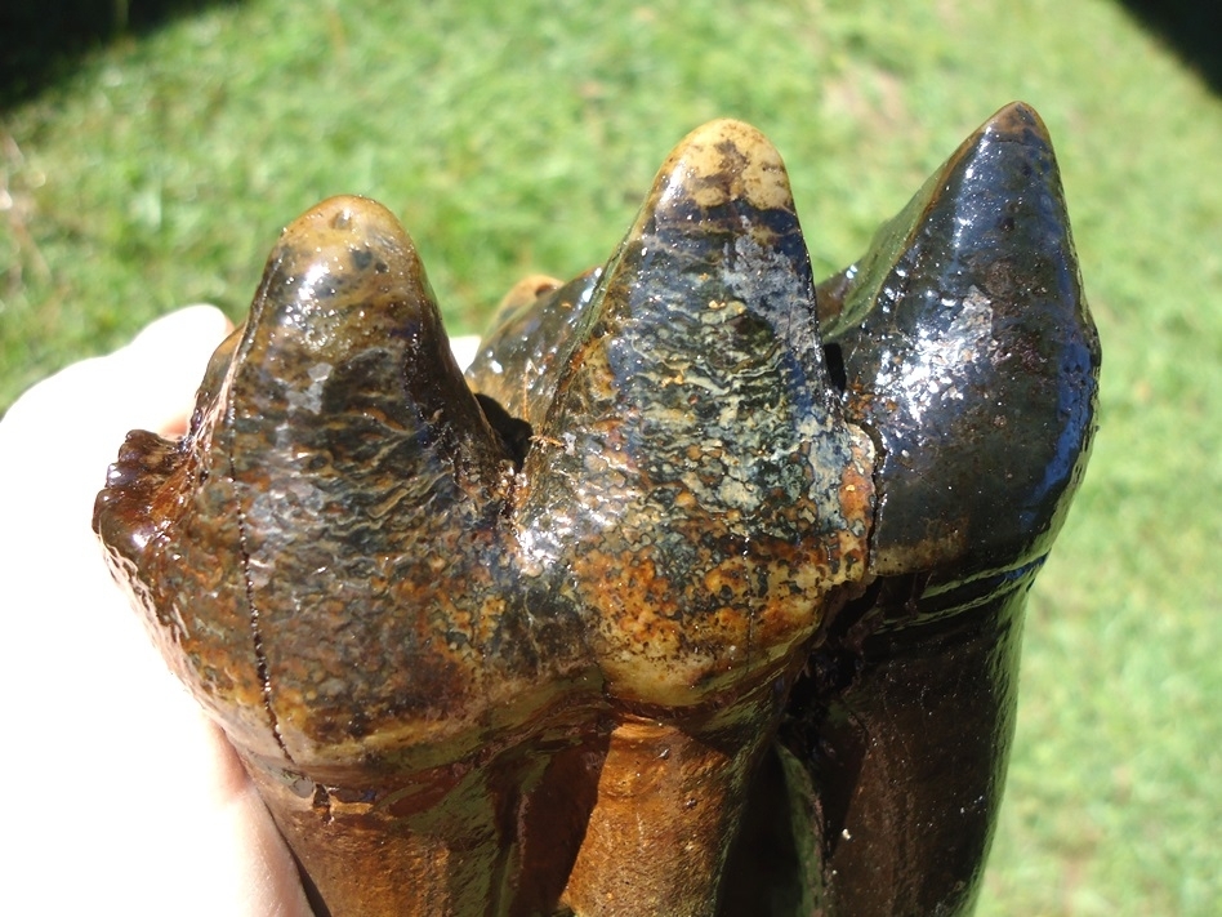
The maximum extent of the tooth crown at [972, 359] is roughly 44 mm.
